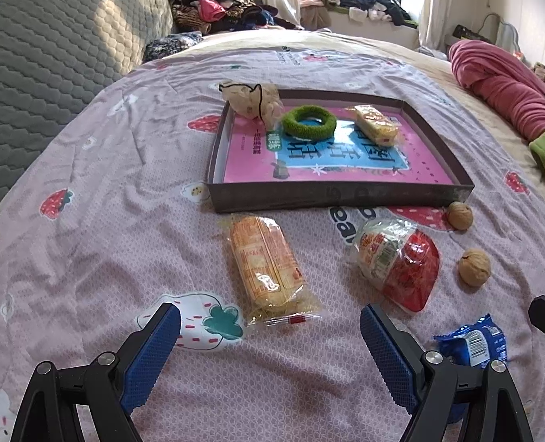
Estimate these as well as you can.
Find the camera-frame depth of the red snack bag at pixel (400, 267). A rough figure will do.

0.15 metres

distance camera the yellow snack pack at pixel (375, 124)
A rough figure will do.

0.30 metres

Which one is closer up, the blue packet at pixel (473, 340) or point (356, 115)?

The blue packet at pixel (473, 340)

